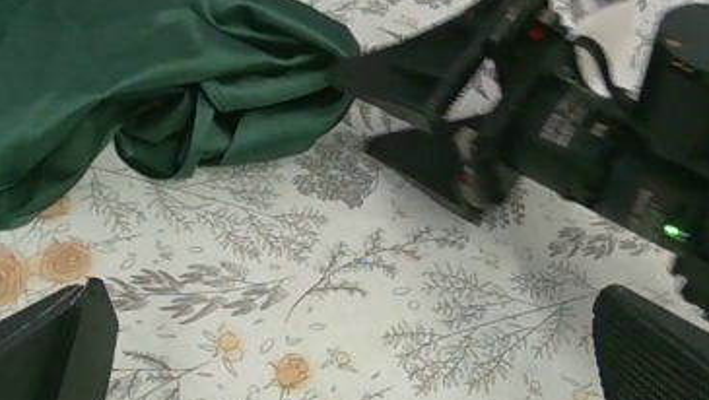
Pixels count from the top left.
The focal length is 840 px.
Operator: Which lies at a shorter distance from the camera: the surface at column 173, row 214 or the surface at column 675, row 377?
Robot: the surface at column 675, row 377
Operator: Pick the farther one: the surface at column 607, row 66 or the surface at column 643, row 245.
Robot: the surface at column 643, row 245
Operator: How far away does the surface at column 47, row 212 sit from the point where this was shot?
Robot: approx. 48.9 cm
Operator: How far is the surface at column 630, row 282 from where the picture was taken?
Robot: approx. 52.2 cm
Operator: Tell me the distance from the camera to the surface at column 379, row 331.
Robot: approx. 47.8 cm
Operator: Please compute the straight-line distance between the surface at column 173, row 214 and the surface at column 379, row 331.
Robot: approx. 14.1 cm
